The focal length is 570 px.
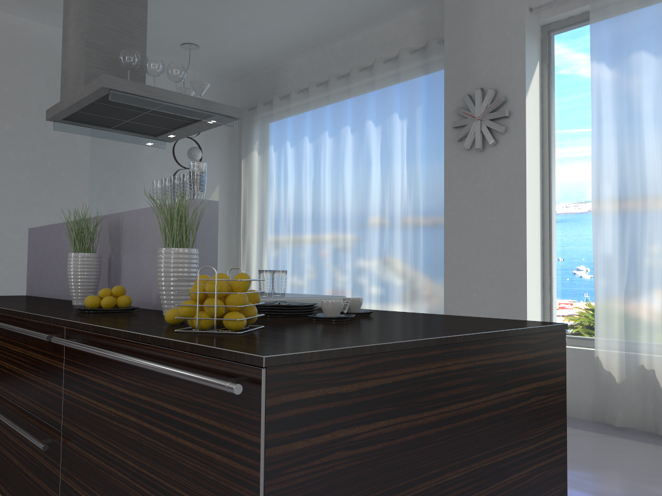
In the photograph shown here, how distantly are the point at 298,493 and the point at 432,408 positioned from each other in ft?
1.46

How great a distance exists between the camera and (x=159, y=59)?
3459 millimetres

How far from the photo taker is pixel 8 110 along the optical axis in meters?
4.85

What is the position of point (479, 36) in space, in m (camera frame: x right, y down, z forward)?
(1.21, -1.73, 4.67)

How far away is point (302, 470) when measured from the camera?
1.14m

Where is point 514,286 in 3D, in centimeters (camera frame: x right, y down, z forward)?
(139, 29, 436)

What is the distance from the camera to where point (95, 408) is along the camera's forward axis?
1.67 meters

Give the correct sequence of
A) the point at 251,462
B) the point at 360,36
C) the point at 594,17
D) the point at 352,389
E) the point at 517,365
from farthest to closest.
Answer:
1. the point at 360,36
2. the point at 594,17
3. the point at 517,365
4. the point at 352,389
5. the point at 251,462

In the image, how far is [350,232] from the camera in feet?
18.8

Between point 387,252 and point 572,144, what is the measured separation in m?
1.87

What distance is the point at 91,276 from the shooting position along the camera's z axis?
2673 mm

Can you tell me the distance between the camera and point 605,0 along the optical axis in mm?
4012

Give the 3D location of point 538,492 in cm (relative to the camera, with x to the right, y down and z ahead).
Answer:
(65, 77, 179)

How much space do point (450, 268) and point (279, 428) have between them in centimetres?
384

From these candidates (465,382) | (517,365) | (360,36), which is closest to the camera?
(465,382)

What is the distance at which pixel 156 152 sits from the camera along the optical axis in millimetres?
6678

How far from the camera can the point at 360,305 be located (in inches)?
87.9

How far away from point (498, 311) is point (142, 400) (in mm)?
3487

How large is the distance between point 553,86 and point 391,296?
2.26 meters

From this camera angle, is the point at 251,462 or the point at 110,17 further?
the point at 110,17

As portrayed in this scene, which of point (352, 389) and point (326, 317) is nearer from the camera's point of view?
point (352, 389)

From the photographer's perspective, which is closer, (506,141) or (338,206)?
(506,141)

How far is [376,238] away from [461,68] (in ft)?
5.59
